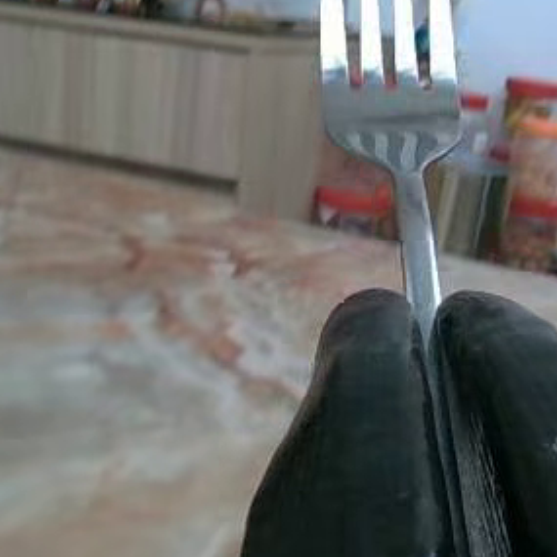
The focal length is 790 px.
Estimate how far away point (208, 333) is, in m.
0.509
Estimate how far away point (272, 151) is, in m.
1.093
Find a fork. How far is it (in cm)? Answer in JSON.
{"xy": [397, 124], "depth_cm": 12.7}
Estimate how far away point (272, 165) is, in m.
1.102
